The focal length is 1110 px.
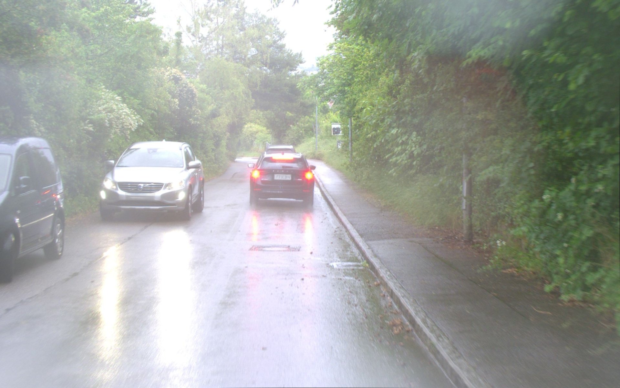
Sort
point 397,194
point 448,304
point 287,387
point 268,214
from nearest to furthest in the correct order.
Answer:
1. point 287,387
2. point 448,304
3. point 397,194
4. point 268,214

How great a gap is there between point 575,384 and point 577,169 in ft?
15.6

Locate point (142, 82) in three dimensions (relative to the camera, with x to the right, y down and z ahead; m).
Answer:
(-4.64, -2.98, 31.10)

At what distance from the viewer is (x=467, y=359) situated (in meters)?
7.75

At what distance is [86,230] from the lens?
69.8 feet

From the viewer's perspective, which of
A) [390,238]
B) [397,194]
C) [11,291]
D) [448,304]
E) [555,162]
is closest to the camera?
[448,304]

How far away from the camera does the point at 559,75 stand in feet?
33.1

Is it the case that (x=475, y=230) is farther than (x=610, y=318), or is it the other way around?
(x=475, y=230)

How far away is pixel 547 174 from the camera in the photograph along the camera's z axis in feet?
37.9

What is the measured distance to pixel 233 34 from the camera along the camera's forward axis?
59370mm

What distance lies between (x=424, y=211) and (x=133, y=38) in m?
12.1

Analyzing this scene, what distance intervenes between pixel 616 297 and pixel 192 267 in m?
7.04

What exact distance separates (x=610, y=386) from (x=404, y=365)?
187 centimetres

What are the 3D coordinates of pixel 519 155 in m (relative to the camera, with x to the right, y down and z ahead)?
(2.25, -0.37, 11.80)

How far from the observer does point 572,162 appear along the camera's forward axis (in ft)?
37.0

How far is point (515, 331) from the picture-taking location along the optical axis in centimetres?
891

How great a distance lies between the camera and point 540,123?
11.9m

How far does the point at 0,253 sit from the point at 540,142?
250 inches

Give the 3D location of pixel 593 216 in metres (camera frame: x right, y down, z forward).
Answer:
(2.65, 0.24, 10.28)

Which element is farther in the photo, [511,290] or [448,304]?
[511,290]

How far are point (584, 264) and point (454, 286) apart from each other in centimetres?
204

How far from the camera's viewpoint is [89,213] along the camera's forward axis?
24.6m

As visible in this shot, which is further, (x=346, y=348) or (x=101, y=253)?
(x=101, y=253)
